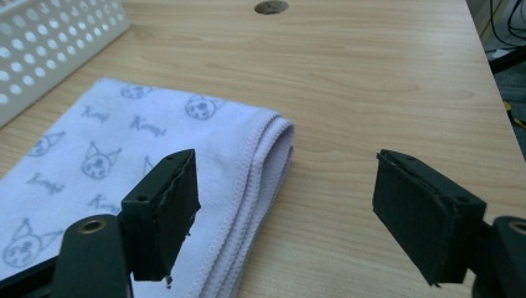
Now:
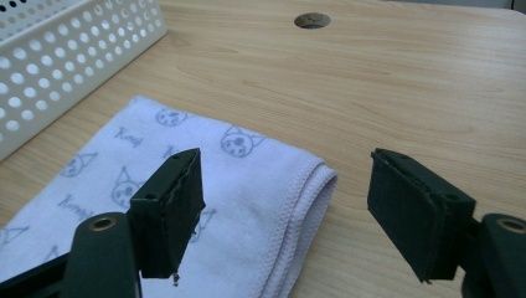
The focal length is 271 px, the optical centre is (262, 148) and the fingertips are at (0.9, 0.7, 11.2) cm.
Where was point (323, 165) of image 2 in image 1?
[279, 117]
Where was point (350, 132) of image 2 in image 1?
[310, 99]
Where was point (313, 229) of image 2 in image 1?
[275, 176]
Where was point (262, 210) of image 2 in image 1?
[225, 159]
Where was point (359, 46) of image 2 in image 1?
[315, 26]
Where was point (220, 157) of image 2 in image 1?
[185, 121]
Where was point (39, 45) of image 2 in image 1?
out of view
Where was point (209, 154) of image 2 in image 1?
[174, 120]
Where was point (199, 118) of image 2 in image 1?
[163, 90]
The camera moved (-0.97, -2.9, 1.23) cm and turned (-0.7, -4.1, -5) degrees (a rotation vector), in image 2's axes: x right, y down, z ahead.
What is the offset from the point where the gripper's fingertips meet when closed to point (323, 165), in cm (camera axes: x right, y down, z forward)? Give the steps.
In image 1: (279, 117)
Lens distortion: small
With the camera's turn undone = (279, 117) rotated by (0.7, 4.1, 5) degrees = (301, 116)
Shift in y = 116 - 165 = -49 px
Pixels from centre = 116 - 148 = -32 px
Depth = (focal length * move down - pixels from centre * move ahead) / shift = (271 * (-2.9) - (-32) * 1.23) / (-49) = (-785.9 - (-39.36)) / (-49) = -746.54 / (-49) = 15.2 cm
Right of the camera = (x - centre x) * depth / focal length = (323 - 262) * 15.2 / 271 = 3.4 cm
Down from the camera = (y - centre y) * depth / focal length = (165 - 148) * 15.2 / 271 = 1.0 cm
Offset = (right, down, depth) - fingertips = (3.4, 1.0, 15.2) - (0.9, 0.7, 11.2) = (2.5, 0.3, 4.0) cm
Would the fingertips close on that exact spot? no
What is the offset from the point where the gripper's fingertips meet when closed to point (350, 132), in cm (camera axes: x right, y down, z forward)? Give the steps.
In image 1: (310, 99)
Lens distortion: small
With the camera's turn undone = (310, 99) rotated by (0.7, 4.1, 5) degrees = (335, 100)
Shift in y = 100 - 132 = -32 px
Pixels from centre = 100 - 148 = -48 px
Depth = (focal length * move down - pixels from centre * move ahead) / shift = (271 * (-2.9) - (-48) * 1.23) / (-32) = (-785.9 - (-59.04)) / (-32) = -726.86 / (-32) = 22.7 cm
Right of the camera = (x - centre x) * depth / focal length = (350 - 262) * 22.7 / 271 = 7.4 cm
Down from the camera = (y - centre y) * depth / focal length = (132 - 148) * 22.7 / 271 = -1.3 cm
Offset = (right, down, depth) - fingertips = (7.4, -1.3, 22.7) - (0.9, 0.7, 11.2) = (6.5, -2.0, 11.5) cm
Would the fingertips close on that exact spot? no
